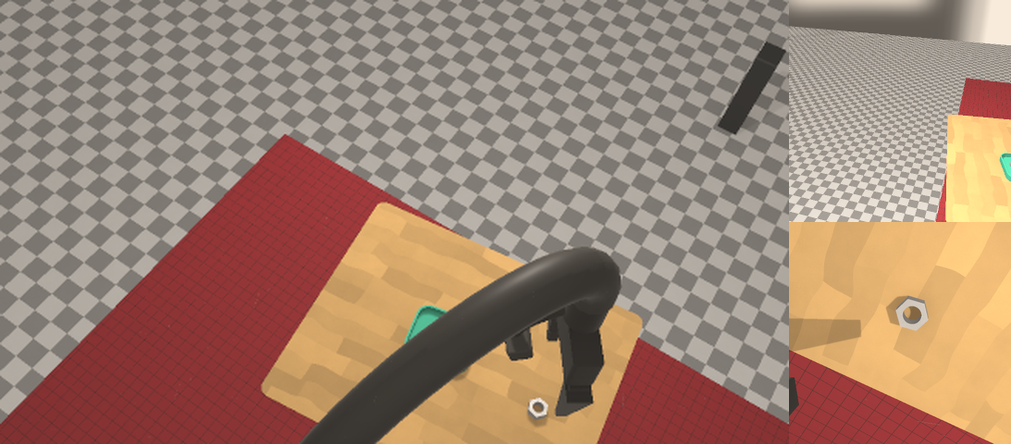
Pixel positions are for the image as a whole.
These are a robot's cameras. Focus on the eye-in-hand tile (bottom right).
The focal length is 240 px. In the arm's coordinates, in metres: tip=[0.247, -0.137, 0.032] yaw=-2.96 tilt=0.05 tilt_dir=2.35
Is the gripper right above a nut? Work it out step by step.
Nut: at (908, 321)
Spot straight below the gripper: (914, 313)
Gap right in the picture ≈ -0.006 m
Gap up in the picture ≈ -0.005 m
Picture right, in the arm's axes = (cos(yaw), sin(yaw)) = (cos(-2.96), sin(-2.96)) = (-0.984, -0.181)
Picture up, in the arm's axes = (-sin(yaw), cos(yaw)) = (0.181, -0.984)
Move = gap right · picture right + gap up · picture up = -0.006 · (-0.984, -0.181) + (-0.005) · (0.181, -0.984) = (0.005, 0.006) m
Target = tip + move = (0.247, -0.137) + (0.005, 0.006) = (0.252, -0.131) m
Length of the move = √(0.005² + 0.006²) = 0.008 m
Lined up (within 0.02 m)? 0.008 < 0.02, so yes
